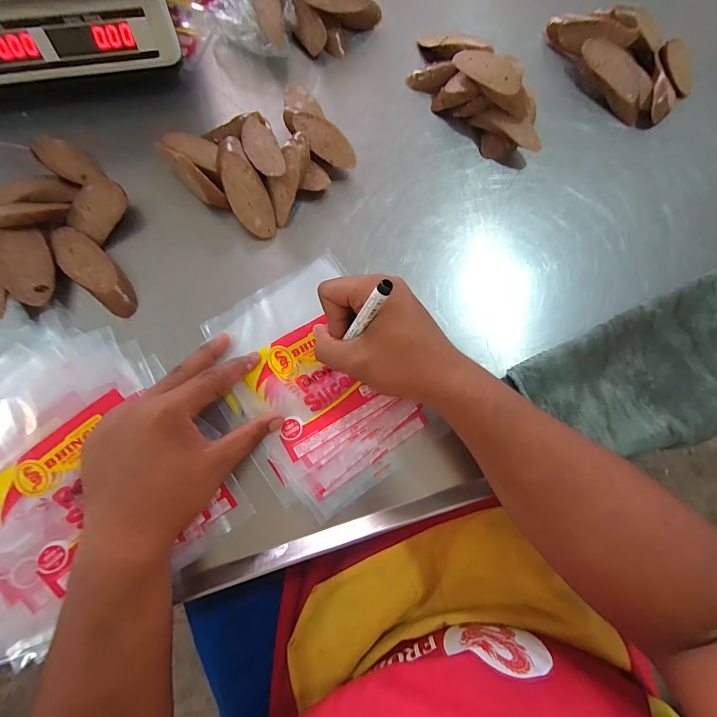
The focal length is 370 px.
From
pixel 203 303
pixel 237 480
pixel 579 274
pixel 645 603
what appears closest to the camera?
pixel 645 603

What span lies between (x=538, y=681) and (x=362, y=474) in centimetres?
19.7

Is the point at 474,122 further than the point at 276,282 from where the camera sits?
Yes

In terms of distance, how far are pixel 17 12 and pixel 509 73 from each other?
49.5cm

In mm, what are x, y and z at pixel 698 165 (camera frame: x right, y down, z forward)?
(429, -244, 460)

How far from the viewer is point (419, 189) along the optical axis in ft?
1.378

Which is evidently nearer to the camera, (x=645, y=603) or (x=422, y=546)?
(x=645, y=603)

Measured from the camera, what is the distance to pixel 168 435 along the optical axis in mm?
270

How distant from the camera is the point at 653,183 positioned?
0.449 meters

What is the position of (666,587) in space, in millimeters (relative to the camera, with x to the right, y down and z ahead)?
(199, 149, 238)

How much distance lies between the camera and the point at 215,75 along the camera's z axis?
451 millimetres

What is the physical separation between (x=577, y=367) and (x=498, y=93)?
310mm

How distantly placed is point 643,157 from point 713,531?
0.437 meters

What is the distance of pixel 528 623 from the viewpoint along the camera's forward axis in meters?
0.352

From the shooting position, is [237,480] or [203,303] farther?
[203,303]

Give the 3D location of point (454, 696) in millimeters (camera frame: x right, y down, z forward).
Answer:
(60, 212, 232)

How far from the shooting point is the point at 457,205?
41.7 centimetres

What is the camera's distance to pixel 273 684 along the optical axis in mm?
351

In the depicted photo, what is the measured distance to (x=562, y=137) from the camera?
0.445 metres

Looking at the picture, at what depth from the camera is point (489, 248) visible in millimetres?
408

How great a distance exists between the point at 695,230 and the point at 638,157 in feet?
0.371

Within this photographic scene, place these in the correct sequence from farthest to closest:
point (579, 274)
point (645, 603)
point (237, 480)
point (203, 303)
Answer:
point (579, 274) > point (203, 303) > point (237, 480) > point (645, 603)

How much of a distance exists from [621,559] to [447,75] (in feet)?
1.703
